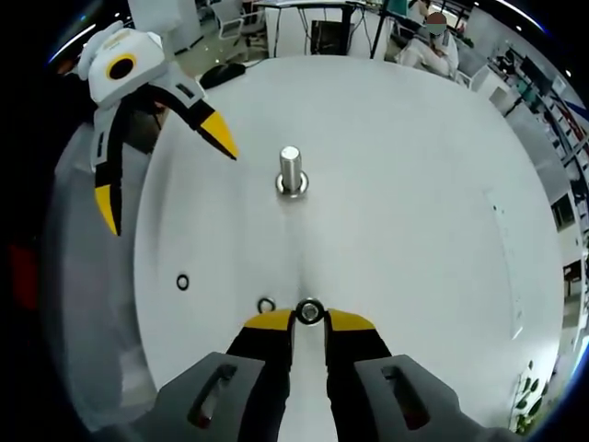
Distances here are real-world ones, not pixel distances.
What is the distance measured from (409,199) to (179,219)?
291 mm

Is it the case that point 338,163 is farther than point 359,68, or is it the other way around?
point 359,68

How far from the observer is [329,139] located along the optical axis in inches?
9.86

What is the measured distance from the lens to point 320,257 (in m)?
0.197

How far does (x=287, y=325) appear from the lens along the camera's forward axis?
0.084m

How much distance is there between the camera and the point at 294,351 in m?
0.164

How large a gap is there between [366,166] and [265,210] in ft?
0.460

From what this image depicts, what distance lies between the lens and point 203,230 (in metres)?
0.204

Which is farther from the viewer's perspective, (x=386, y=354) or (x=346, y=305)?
(x=346, y=305)

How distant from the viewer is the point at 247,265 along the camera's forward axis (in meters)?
0.193

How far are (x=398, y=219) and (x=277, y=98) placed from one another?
0.271 meters

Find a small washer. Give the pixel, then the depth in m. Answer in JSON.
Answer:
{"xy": [310, 312], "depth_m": 0.125}

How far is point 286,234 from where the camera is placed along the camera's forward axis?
8.05 inches

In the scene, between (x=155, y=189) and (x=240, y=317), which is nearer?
(x=240, y=317)

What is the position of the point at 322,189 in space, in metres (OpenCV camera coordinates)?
(0.024, -0.042, 0.223)

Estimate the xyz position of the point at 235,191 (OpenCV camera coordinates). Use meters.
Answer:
(-0.079, -0.041, 0.222)

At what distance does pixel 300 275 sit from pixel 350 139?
195 millimetres

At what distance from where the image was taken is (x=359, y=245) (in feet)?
0.660
